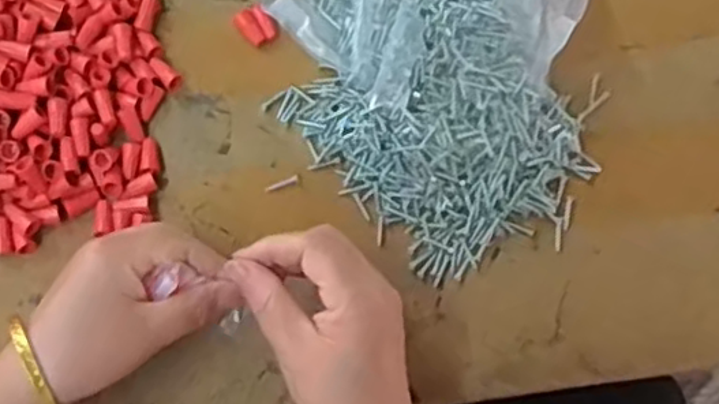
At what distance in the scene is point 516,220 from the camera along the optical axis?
498mm

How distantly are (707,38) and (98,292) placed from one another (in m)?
0.423

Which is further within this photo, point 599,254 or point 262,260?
point 599,254

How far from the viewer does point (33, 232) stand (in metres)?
0.427

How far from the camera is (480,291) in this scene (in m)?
0.486

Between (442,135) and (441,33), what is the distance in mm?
66

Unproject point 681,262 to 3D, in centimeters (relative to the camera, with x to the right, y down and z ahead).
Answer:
(18.0, 3.7, 51.7)

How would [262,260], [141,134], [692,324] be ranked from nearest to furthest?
[262,260] → [141,134] → [692,324]

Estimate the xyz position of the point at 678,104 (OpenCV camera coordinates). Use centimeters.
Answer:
(18.8, -5.8, 55.4)

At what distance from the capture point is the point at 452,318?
478mm

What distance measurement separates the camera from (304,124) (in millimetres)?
493

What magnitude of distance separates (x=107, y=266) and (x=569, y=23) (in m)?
0.302

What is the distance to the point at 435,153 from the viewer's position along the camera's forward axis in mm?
486

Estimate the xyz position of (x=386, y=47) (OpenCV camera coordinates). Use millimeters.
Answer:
(12, -91, 495)

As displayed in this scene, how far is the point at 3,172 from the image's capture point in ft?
1.390

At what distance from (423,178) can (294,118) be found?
0.085 metres

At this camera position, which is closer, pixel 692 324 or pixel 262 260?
pixel 262 260

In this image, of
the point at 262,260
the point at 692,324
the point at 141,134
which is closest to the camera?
the point at 262,260

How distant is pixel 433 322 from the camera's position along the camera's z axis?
0.476 m

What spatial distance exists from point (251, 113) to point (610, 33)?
0.237 meters

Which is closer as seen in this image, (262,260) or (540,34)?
(262,260)

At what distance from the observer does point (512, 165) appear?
49.5 cm

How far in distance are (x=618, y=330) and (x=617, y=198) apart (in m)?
0.080
